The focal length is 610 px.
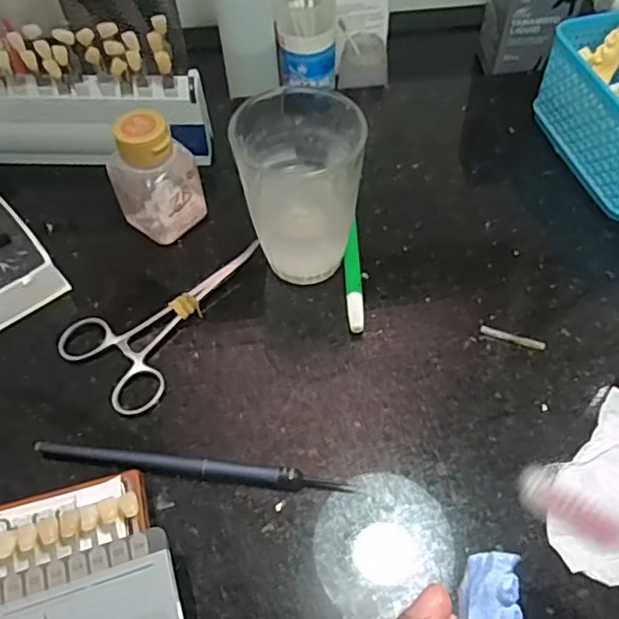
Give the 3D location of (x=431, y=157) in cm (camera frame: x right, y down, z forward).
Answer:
(8.5, -10.5, 42.6)

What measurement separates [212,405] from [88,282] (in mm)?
115

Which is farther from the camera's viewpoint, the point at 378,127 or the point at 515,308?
the point at 378,127

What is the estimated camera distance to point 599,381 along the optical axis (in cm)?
31.9

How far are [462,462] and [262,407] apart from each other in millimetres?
105

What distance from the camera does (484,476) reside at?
291mm

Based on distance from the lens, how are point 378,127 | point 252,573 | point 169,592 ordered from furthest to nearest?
point 378,127, point 252,573, point 169,592

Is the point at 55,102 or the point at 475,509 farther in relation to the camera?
the point at 55,102

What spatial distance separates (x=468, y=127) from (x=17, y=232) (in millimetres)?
306

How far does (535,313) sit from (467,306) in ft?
0.127

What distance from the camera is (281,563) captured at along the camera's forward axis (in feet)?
0.889

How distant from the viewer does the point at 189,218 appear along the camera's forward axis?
1.261ft

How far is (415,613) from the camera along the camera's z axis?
0.546ft

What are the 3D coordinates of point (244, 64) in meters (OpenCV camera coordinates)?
(-0.048, -0.182, 0.470)

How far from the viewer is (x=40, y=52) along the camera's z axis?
1.211 ft

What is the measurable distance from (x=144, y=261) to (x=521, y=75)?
0.320 metres

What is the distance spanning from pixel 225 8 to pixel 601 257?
11.75 inches

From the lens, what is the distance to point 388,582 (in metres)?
0.263

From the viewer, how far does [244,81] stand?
47.9 centimetres

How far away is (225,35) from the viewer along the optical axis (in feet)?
1.482

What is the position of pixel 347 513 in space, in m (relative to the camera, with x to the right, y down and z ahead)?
(0.018, 0.096, 0.283)

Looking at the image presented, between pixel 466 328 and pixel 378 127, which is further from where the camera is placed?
pixel 378 127

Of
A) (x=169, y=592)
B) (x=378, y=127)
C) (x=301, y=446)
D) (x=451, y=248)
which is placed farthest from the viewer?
(x=378, y=127)
